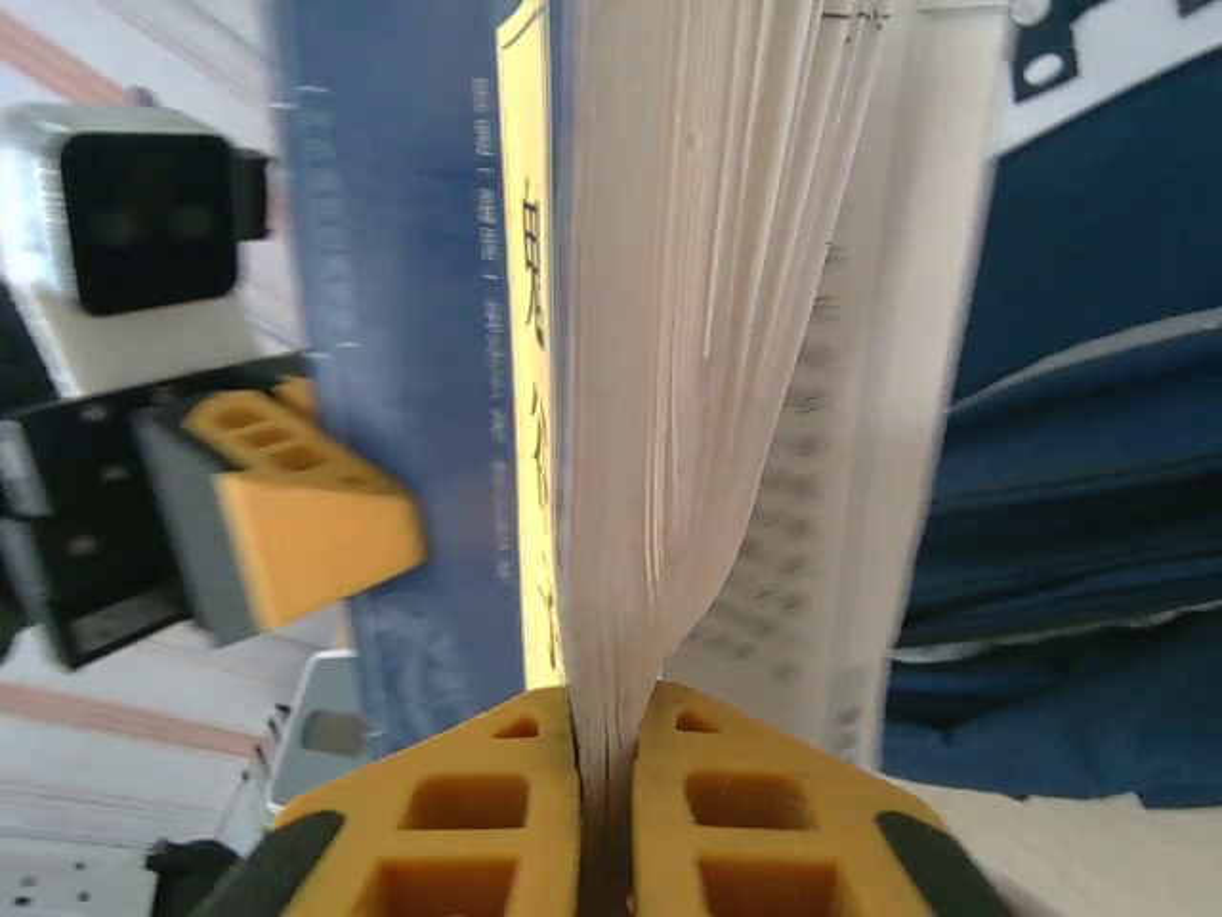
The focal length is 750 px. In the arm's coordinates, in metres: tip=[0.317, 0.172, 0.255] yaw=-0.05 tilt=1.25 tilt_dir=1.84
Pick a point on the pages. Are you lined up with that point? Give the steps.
Pages: pixel (716, 287)
Going straight down, the gripper lands at: (1116, 895)
Error right in the image ~ 0.040 m (as if seen from straight overhead; perspective puts the point's pixel left of the landing spot)
Error up in the image ~ 0.029 m
Image right, in the arm's axes = (cos(yaw), sin(yaw)) = (cos(-0.05), sin(-0.05)) = (0.999, -0.050)
Image up, in the arm's axes = (-sin(yaw), cos(yaw)) = (0.050, 0.999)
Move = error right * image right + error up * image up = 0.040 * (0.999, -0.050) + 0.029 * (0.050, 0.999) = (0.041, 0.027) m
Target = tip + move = (0.317, 0.172) + (0.041, 0.027) = (0.358, 0.199) m
Length of the move = sqrt(0.041**2 + 0.027**2) = 0.049 m
Lined up (within 0.02 m)? 0.049 >= 0.02, so no
